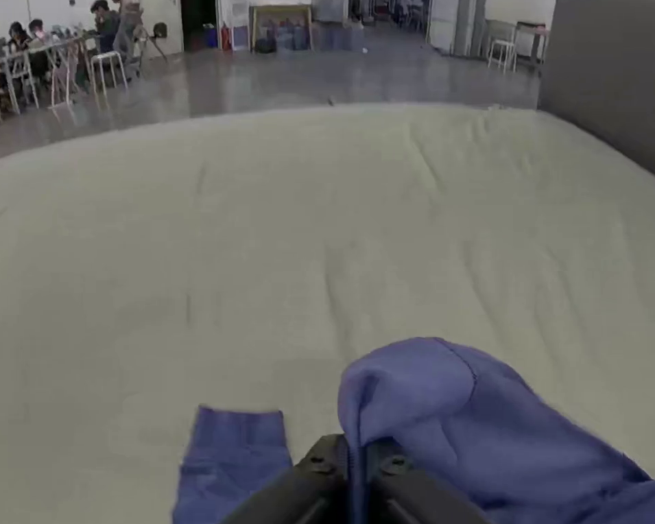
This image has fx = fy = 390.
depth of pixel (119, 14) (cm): 374.2
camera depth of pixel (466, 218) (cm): 59.4
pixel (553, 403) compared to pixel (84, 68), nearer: pixel (553, 403)
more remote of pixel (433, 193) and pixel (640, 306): pixel (433, 193)
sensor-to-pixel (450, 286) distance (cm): 46.9
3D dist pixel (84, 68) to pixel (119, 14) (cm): 82.5
